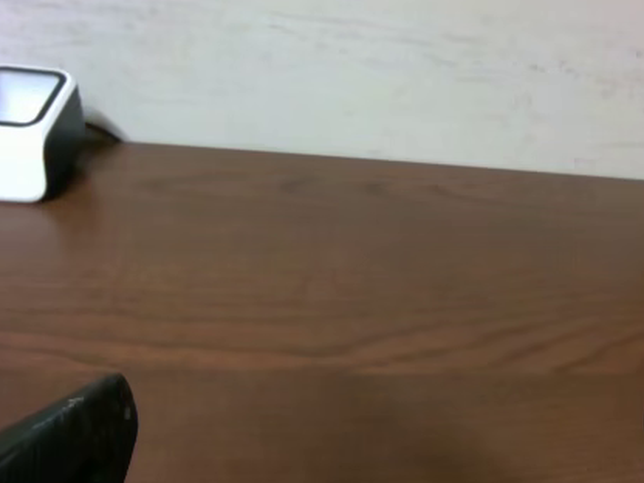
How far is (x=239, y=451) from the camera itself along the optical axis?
26.8cm

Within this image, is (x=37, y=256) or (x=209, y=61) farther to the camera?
(x=209, y=61)

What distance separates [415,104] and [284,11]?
0.174m

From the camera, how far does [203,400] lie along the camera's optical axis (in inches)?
11.65

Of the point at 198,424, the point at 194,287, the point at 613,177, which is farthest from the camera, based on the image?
the point at 613,177

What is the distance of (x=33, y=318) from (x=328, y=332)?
0.191 metres

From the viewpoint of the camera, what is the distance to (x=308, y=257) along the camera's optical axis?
1.389 feet

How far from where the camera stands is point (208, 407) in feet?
0.953

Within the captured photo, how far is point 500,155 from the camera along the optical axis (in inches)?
23.81

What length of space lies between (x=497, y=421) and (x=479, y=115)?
397 mm

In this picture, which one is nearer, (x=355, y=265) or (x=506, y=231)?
(x=355, y=265)

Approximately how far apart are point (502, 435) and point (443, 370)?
56mm

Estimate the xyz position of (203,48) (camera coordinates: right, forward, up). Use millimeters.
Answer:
(-123, 548, 204)

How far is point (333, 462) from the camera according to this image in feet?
0.863

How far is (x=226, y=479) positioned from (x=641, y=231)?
1.563ft

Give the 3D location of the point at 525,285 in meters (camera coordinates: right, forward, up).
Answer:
(0.172, 0.406, -0.037)

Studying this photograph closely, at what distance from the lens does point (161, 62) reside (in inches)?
21.87

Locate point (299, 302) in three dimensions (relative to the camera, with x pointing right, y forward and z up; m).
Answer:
(-0.015, 0.375, -0.045)

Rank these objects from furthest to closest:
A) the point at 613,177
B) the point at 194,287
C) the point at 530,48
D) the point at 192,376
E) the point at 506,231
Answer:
the point at 613,177 > the point at 530,48 > the point at 506,231 > the point at 194,287 > the point at 192,376

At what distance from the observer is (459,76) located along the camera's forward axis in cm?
55.5

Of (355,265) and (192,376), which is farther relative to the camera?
(355,265)

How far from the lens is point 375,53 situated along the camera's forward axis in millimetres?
545

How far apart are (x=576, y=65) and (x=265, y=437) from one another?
20.54 inches
